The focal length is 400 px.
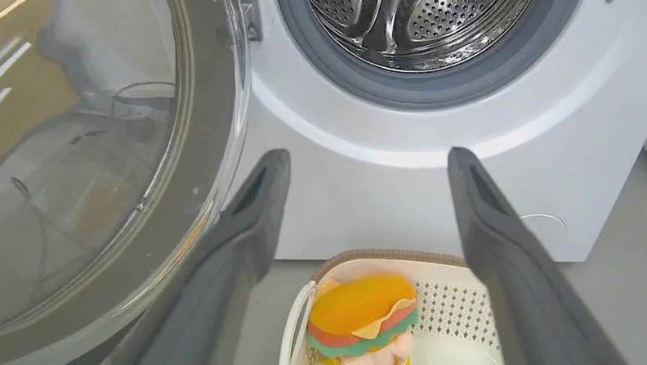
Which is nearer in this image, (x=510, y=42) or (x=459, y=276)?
(x=510, y=42)

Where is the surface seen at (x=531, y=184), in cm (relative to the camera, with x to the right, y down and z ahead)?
(29.6, 0.5, 54.4)

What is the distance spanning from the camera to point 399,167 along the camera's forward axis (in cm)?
55.0

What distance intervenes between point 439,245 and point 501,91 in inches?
10.84

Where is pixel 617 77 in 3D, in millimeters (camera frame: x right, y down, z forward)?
(348, -122, 421)

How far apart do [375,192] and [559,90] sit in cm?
28.5

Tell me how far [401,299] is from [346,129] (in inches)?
8.95

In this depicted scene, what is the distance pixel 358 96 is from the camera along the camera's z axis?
510 mm

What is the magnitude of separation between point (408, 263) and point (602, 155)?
302mm

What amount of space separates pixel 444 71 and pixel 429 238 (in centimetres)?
27.3

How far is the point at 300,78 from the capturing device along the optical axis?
0.503 m

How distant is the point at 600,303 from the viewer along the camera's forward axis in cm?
61.5

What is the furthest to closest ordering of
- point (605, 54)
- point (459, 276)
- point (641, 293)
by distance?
point (641, 293) → point (459, 276) → point (605, 54)

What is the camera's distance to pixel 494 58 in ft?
1.512

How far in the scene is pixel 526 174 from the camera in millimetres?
533

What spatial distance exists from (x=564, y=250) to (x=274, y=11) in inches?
22.63

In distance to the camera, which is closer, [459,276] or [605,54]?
[605,54]

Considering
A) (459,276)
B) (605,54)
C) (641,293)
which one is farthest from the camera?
(641,293)

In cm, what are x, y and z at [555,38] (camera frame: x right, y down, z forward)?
(27.1, -16.8, 42.3)

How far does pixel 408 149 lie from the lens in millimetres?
548

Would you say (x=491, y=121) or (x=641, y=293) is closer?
(x=491, y=121)

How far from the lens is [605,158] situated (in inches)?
19.62

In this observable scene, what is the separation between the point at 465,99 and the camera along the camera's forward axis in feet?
1.613
